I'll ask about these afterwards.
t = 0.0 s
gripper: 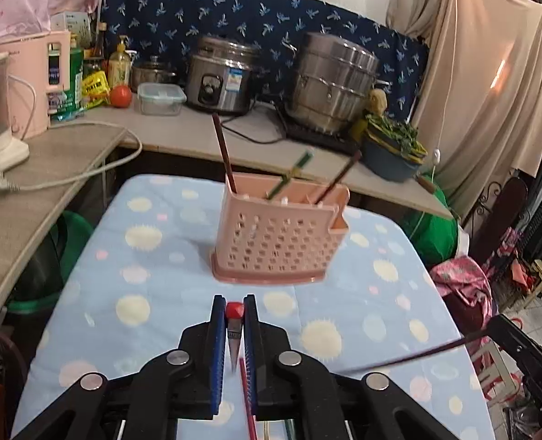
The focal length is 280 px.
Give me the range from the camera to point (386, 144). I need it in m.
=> 0.816 metres.
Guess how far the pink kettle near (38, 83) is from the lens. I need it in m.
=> 0.411 metres.
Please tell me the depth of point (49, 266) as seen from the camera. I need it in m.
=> 0.488 metres.
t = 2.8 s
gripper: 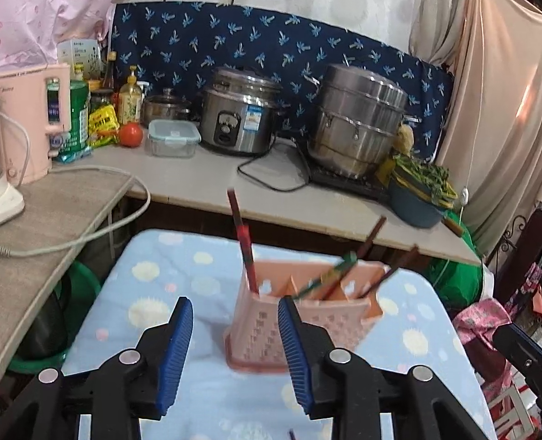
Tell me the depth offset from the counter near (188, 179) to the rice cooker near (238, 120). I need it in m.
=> 0.130 metres.
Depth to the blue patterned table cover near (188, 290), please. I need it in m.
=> 0.428 metres.
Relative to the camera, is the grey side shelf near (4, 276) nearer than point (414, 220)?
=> Yes.
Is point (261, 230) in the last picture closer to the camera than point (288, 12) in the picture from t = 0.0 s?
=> Yes.
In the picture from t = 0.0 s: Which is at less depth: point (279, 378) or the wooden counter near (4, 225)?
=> Point (279, 378).
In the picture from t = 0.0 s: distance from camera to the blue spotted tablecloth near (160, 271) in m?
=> 0.382 metres.
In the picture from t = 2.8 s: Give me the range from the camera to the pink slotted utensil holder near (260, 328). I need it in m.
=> 0.285 metres.
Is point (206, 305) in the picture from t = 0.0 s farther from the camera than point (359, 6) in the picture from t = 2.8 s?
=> No.
